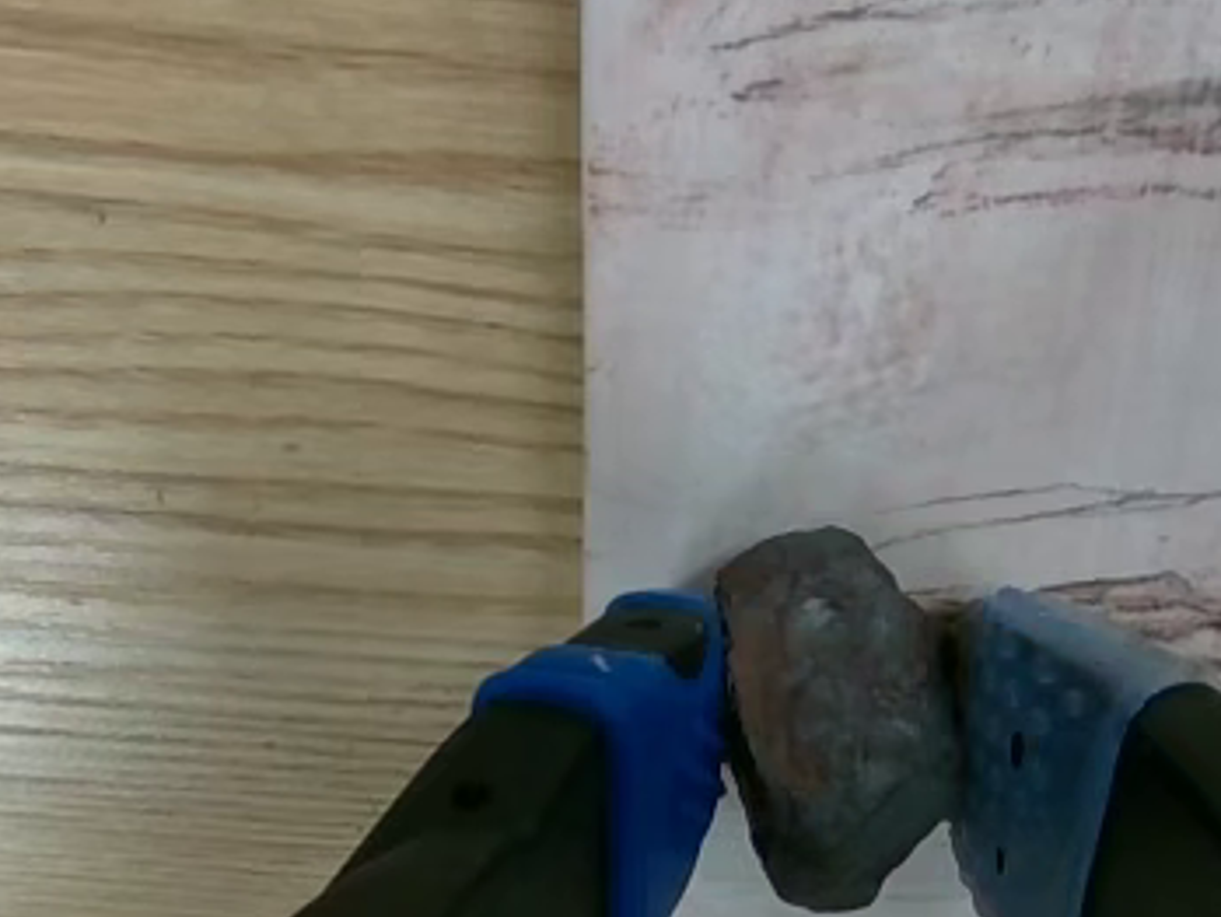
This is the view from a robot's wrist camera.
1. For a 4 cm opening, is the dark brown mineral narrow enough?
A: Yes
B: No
A
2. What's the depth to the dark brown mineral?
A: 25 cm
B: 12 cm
B
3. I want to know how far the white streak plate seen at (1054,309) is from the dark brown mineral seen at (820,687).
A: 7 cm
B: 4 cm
B
